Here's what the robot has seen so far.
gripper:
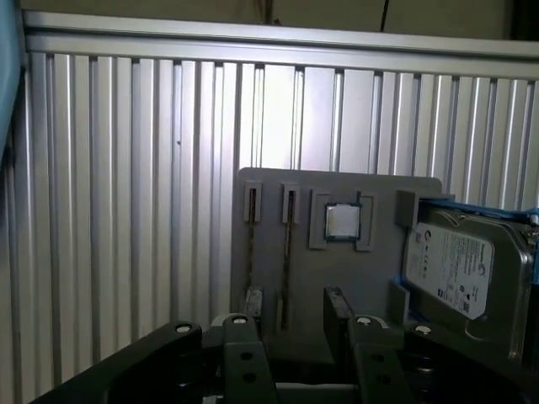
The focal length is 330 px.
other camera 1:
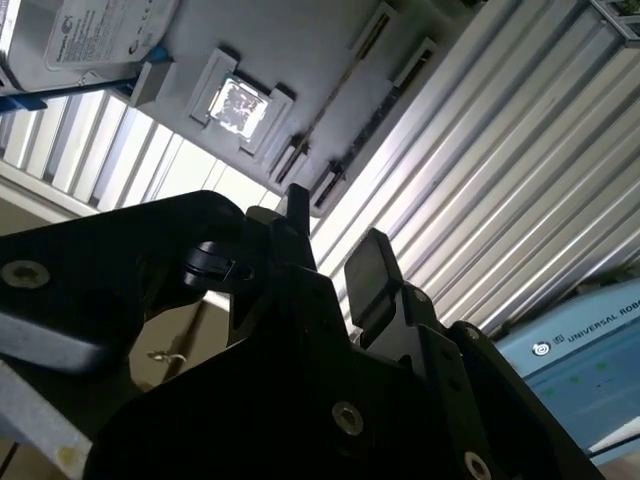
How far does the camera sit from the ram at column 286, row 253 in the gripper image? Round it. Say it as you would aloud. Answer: thirty-three centimetres
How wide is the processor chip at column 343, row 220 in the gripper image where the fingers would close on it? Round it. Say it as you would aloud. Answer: three centimetres
